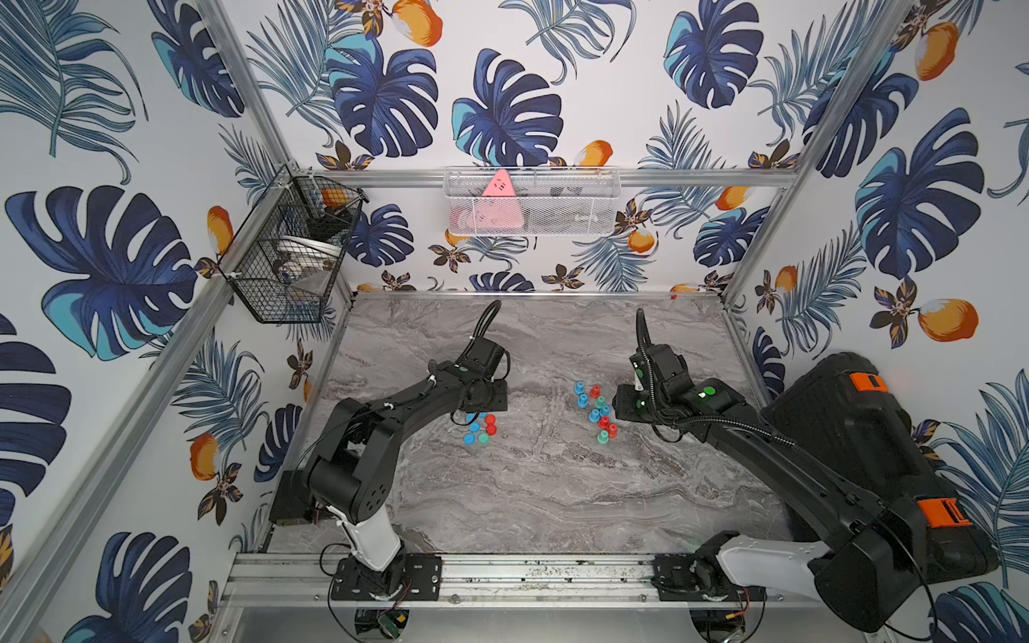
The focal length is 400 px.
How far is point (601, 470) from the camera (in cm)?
90.1
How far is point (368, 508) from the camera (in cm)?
48.7
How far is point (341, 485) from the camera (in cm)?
47.8
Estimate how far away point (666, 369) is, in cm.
61.4
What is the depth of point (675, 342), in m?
1.128
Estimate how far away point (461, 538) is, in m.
0.810
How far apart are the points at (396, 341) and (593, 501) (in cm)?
67.1
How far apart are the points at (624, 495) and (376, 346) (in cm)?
75.0
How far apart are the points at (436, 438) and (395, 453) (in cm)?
45.9
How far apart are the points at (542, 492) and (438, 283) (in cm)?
71.4
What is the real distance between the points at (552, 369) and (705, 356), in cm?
42.6
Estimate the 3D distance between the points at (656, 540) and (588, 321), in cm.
59.3
